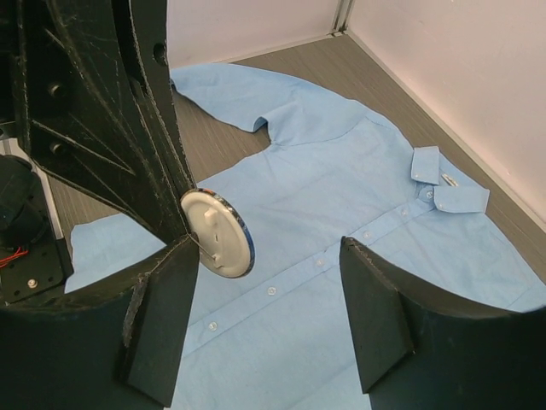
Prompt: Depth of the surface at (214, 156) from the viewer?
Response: around 58 cm

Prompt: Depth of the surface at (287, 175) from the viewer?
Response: around 57 cm

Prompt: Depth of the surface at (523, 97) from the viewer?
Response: around 56 cm

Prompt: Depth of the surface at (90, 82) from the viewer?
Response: around 12 cm

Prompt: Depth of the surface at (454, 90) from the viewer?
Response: around 66 cm

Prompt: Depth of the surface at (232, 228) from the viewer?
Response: around 13 cm

